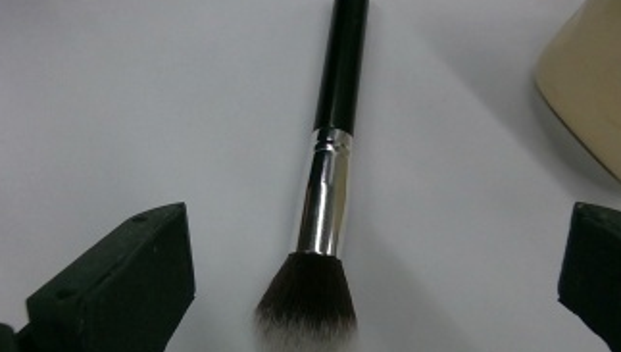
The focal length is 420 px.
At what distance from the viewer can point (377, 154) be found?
179 mm

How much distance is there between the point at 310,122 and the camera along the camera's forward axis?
0.183 meters

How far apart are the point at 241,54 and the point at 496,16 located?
0.423ft

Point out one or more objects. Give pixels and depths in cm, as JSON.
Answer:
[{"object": "bristles", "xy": [306, 314], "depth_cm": 13.2}, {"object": "silver ferrule", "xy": [323, 195], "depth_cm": 15.4}]

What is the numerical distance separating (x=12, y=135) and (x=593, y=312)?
8.15 inches

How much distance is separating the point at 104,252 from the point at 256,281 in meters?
0.090

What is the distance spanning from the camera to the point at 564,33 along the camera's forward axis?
0.166m

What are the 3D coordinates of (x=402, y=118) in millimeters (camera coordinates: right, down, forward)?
(41, -26, 185)

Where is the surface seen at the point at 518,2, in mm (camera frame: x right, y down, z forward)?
(107, -90, 212)

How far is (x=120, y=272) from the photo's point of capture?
0.069m

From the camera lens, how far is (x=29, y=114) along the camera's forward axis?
0.180 meters

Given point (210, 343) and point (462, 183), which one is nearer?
point (210, 343)

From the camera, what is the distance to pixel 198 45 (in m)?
0.195

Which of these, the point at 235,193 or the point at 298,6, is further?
the point at 298,6

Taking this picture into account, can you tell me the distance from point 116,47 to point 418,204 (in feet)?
0.490

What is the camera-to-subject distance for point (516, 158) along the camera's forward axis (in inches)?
7.08

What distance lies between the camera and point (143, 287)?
7.5cm

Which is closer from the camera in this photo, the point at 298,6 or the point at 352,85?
the point at 352,85
